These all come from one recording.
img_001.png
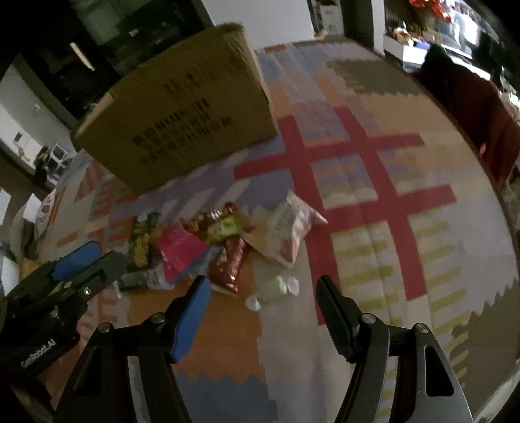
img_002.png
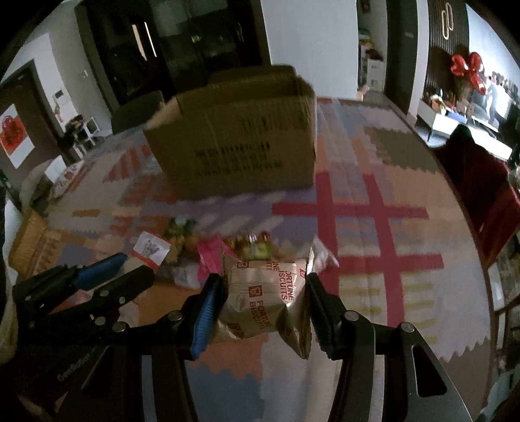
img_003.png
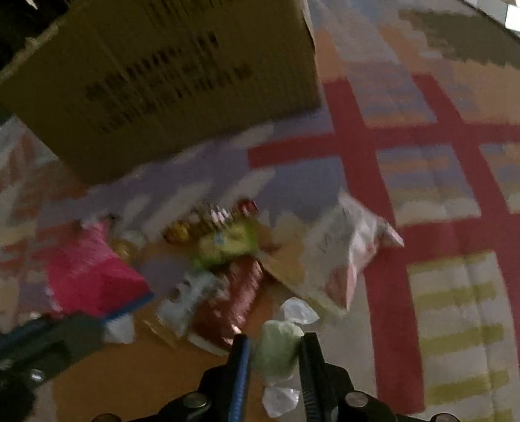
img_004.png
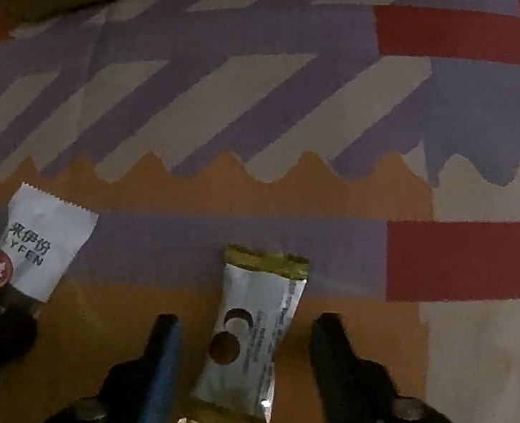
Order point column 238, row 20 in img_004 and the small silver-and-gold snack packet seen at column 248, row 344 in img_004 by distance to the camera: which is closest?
Should be the small silver-and-gold snack packet seen at column 248, row 344 in img_004.
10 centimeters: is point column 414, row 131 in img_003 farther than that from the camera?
Yes.
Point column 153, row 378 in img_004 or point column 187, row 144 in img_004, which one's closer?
It looks like point column 153, row 378 in img_004 is nearer.
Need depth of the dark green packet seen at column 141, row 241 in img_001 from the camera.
Close to 23.0 centimeters.
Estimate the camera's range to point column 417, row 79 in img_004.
Maybe 14.7 centimeters.
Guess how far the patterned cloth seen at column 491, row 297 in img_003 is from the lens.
Roughly 12.9 centimeters.
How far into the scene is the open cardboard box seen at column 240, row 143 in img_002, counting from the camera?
I'd estimate 24.2 centimeters.
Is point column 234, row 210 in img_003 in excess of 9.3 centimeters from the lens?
Yes.
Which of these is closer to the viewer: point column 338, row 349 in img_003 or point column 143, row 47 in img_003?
Going with point column 338, row 349 in img_003.
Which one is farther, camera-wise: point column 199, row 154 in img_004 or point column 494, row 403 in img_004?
Point column 199, row 154 in img_004 sits farther back.
